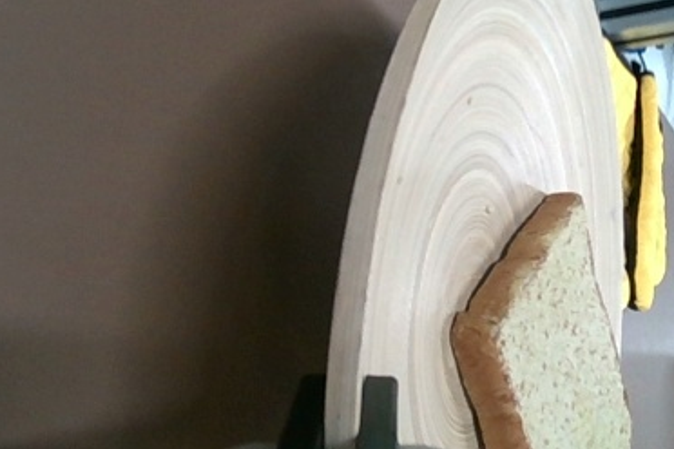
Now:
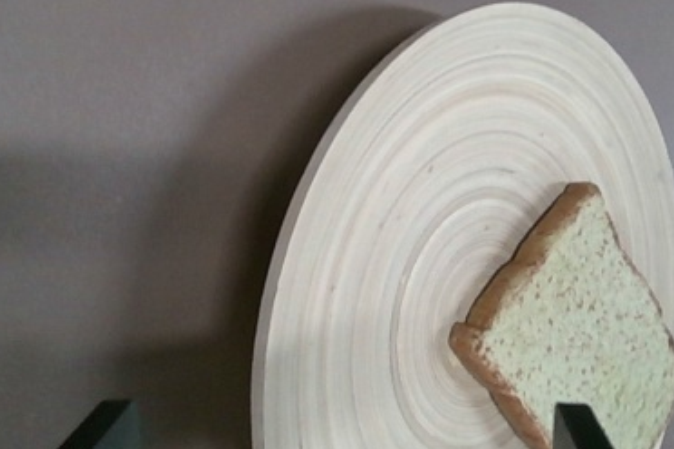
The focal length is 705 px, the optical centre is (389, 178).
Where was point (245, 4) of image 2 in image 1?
out of view
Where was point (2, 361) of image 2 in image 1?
out of view
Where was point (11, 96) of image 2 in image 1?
out of view
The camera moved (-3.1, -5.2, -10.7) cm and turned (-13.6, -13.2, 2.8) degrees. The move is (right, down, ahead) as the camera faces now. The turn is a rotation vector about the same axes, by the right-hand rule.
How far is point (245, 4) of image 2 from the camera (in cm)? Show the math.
Match in image 1: out of view, so can't triangulate
Estimated depth ≈ 26.5 cm
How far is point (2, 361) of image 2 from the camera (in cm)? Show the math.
Match in image 1: out of view, so can't triangulate
Estimated depth ≈ 20.9 cm
